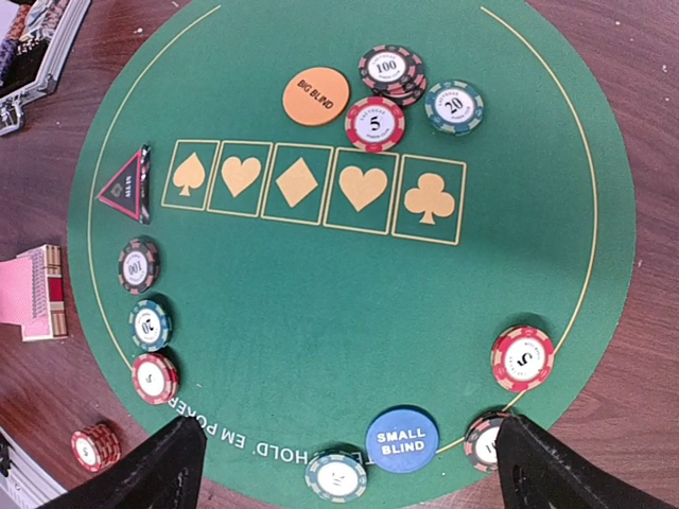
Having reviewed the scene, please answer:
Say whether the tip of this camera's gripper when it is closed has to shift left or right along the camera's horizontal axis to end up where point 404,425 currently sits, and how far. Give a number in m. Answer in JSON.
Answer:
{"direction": "right", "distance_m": 0.037}

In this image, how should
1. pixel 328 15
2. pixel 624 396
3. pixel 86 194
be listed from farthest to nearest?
pixel 86 194 > pixel 328 15 > pixel 624 396

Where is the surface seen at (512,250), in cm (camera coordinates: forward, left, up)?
(21.6, -10.9, 0.0)

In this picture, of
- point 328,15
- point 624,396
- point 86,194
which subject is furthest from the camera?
point 86,194

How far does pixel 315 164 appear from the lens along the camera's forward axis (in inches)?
9.56

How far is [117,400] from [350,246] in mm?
248

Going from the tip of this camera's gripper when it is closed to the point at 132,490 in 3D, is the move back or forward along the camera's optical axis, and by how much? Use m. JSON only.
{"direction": "back", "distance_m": 0.034}

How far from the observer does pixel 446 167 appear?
0.749 feet

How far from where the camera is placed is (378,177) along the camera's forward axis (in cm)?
23.5

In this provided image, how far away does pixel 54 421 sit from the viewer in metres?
0.271

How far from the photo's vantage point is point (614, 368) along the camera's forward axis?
0.197 metres

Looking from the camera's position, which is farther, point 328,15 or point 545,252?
point 328,15

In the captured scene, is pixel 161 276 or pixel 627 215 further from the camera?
pixel 161 276

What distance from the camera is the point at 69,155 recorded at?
0.965 ft

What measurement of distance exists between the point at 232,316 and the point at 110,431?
0.183m

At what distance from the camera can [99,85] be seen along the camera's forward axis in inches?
11.69

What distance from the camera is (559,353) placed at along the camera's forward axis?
0.204 meters

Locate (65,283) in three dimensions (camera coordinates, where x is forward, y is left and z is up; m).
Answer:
(0.279, 0.275, -0.032)

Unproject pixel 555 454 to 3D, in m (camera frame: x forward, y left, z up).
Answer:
(0.066, -0.050, -0.049)

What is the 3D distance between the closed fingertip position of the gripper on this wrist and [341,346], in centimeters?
13.7

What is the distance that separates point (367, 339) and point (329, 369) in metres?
0.032

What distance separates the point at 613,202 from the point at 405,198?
6.06 inches

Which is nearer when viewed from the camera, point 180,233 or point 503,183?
point 503,183

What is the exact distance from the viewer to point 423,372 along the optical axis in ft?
0.717

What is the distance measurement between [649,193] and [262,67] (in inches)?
12.58

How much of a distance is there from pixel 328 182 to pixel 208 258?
0.102 meters

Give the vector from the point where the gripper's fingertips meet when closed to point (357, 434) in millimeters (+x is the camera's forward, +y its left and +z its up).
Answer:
(129, -6, -68)
